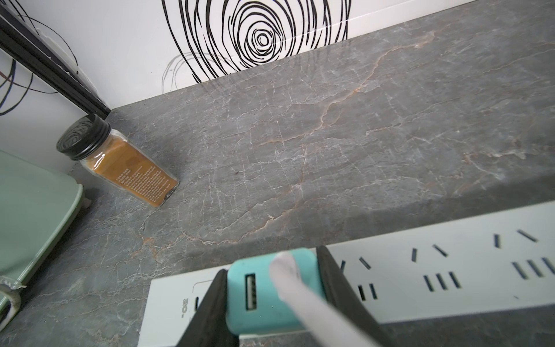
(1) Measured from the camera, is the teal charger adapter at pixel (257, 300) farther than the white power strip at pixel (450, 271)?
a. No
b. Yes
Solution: a
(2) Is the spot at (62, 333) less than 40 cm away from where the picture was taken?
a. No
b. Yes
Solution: b
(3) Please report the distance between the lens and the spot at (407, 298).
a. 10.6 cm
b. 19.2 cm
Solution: a
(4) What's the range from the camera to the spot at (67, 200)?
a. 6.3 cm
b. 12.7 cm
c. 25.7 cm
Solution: c
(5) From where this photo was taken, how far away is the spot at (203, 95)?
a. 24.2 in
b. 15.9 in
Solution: b
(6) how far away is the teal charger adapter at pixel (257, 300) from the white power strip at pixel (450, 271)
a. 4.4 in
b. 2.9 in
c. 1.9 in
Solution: a
